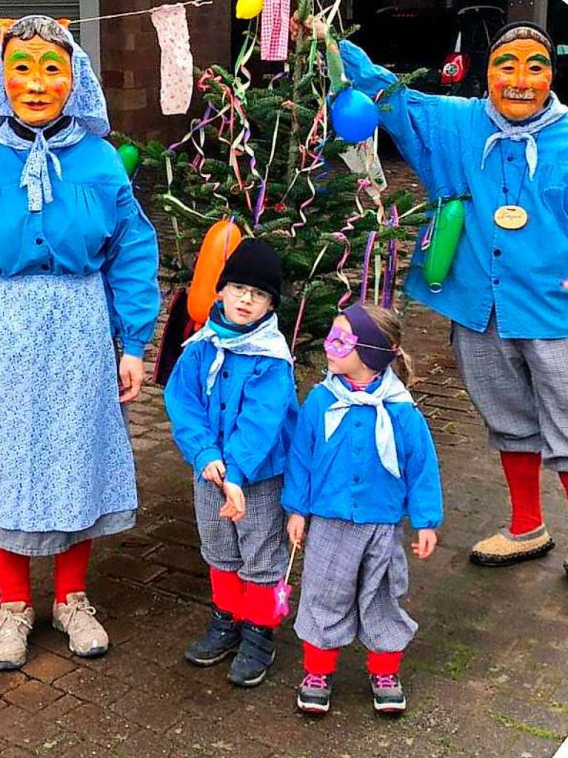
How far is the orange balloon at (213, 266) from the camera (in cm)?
359.6
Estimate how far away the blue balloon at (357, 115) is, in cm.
366.2
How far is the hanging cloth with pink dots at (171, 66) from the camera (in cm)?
386.3
